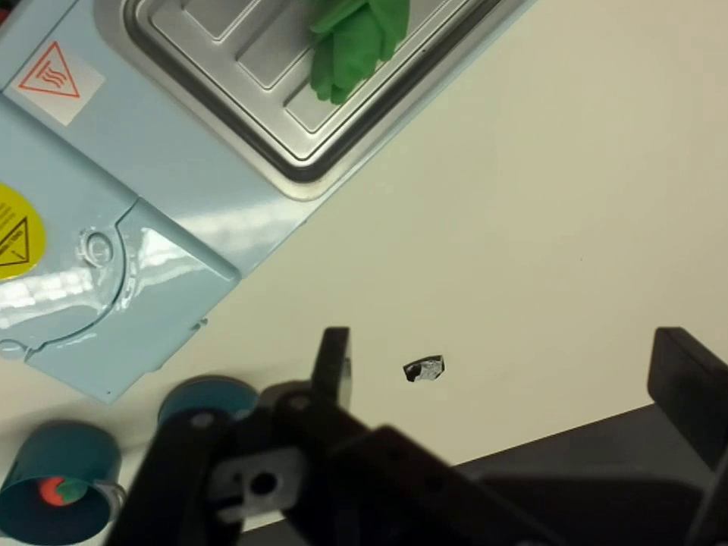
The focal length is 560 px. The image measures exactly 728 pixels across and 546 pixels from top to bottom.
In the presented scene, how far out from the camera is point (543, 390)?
790mm

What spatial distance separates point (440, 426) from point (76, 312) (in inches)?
21.92

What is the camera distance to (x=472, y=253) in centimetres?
63.7

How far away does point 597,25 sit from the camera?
0.53 meters

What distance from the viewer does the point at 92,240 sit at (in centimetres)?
32.7

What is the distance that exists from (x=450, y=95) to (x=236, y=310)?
321 millimetres

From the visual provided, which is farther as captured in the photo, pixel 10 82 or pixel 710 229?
pixel 710 229

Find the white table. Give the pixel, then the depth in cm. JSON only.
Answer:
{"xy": [546, 227], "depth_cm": 63.6}

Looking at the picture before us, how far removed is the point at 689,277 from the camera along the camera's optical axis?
72.2 centimetres

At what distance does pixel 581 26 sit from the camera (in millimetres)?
524

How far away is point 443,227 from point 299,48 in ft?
1.10

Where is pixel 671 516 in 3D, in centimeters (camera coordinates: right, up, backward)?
(4.8, -3.8, -8.4)

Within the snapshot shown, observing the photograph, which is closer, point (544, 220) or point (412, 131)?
point (412, 131)

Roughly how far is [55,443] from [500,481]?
2.153 feet

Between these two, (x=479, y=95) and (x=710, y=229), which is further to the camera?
(x=710, y=229)

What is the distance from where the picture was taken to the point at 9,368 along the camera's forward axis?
0.61 metres

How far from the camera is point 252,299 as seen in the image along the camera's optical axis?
61.7cm

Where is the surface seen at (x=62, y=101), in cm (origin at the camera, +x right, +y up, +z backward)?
(-15.5, 8.8, -29.4)
